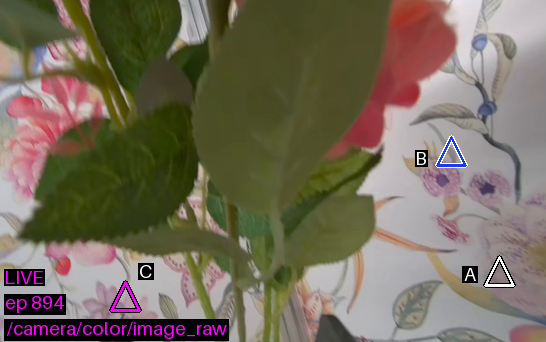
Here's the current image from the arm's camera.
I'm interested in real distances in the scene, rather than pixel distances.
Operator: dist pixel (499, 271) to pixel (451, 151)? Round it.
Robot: 12cm
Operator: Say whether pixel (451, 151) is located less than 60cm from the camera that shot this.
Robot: yes
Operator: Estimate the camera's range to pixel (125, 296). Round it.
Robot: 38cm
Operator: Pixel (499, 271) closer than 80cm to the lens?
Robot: yes
